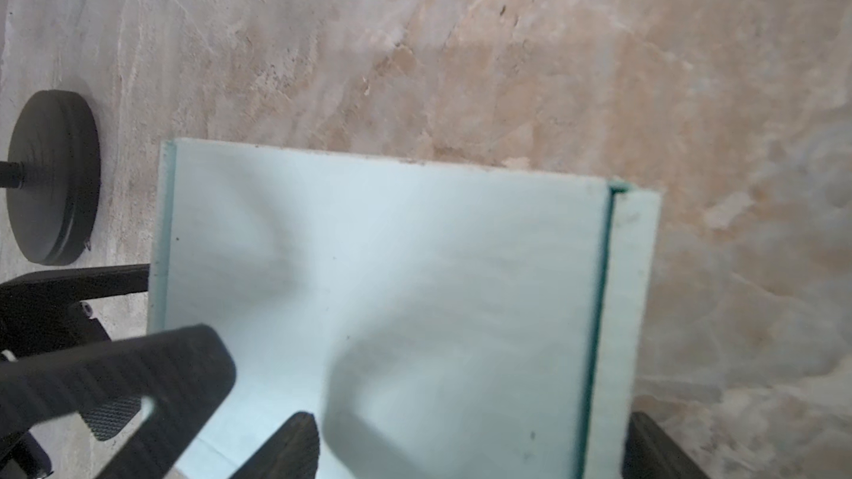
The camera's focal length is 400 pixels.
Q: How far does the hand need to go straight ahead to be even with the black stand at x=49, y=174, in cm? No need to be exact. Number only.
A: 18
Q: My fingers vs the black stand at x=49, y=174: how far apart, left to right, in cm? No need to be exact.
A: left by 26
